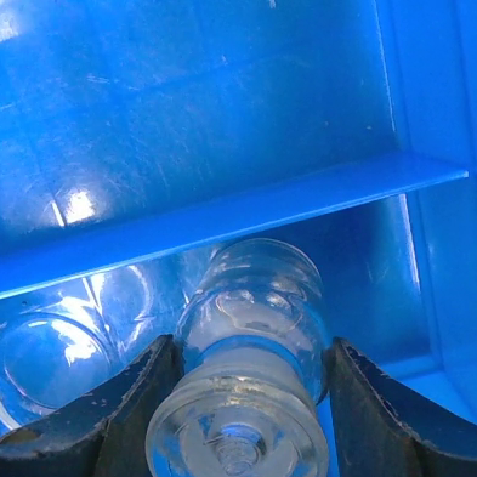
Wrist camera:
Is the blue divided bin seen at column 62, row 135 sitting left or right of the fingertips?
left

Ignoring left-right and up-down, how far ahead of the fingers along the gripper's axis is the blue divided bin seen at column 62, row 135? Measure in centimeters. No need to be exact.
about 6 cm

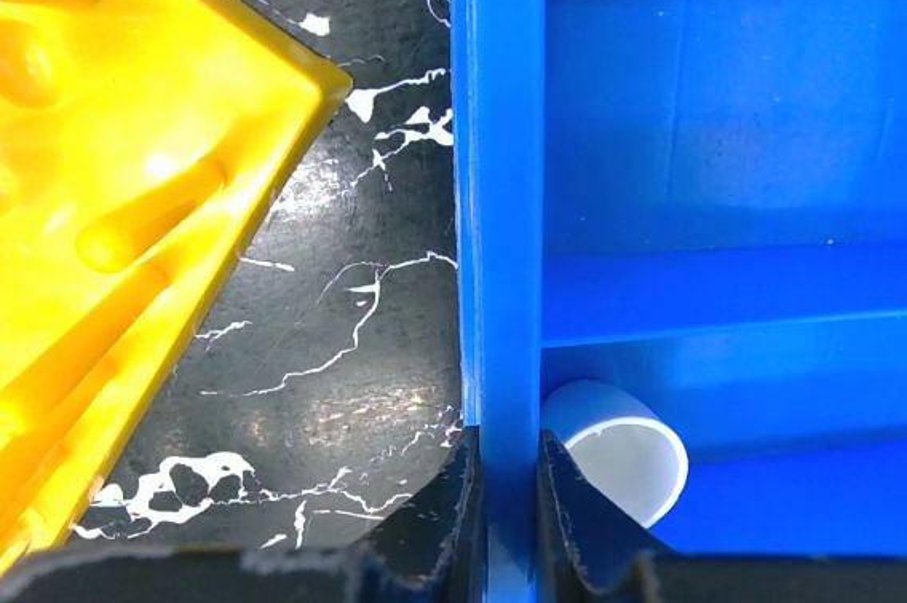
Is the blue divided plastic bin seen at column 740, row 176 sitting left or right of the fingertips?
right

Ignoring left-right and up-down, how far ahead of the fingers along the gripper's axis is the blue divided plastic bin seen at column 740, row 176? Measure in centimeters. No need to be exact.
about 8 cm

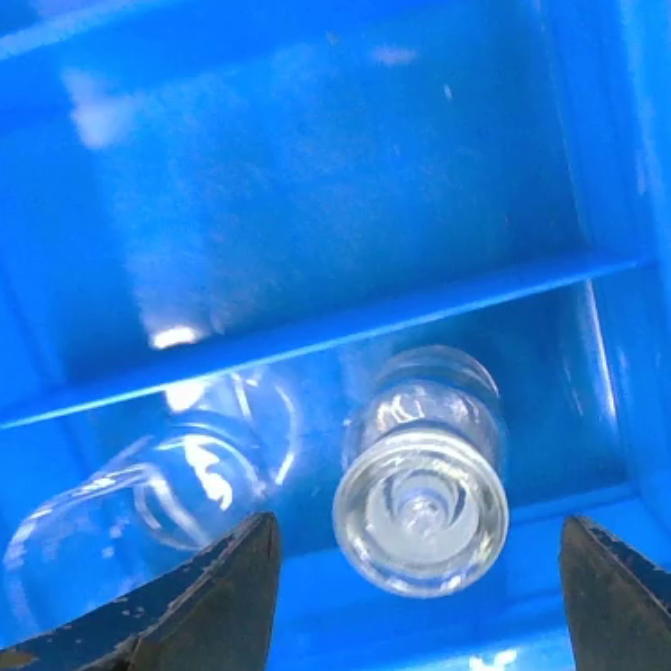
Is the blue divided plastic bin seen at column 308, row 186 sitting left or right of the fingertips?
left

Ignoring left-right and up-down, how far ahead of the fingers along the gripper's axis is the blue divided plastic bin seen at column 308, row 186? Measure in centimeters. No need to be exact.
about 12 cm

